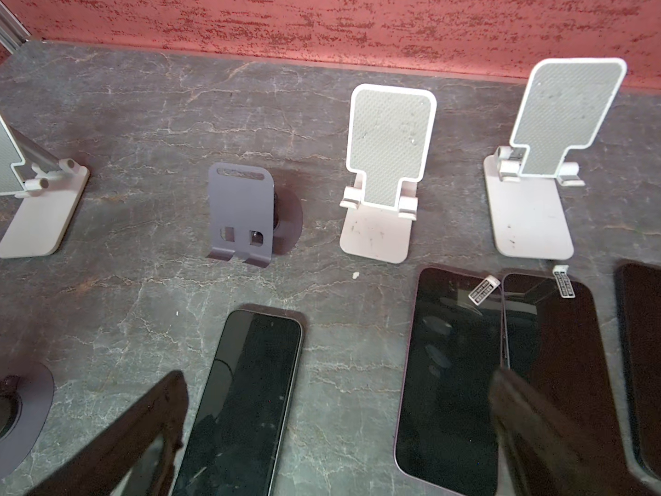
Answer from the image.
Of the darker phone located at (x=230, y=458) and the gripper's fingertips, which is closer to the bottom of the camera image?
the darker phone located at (x=230, y=458)
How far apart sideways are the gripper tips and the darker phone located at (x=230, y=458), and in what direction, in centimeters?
left by 8
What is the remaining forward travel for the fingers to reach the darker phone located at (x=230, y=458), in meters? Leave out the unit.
0.07
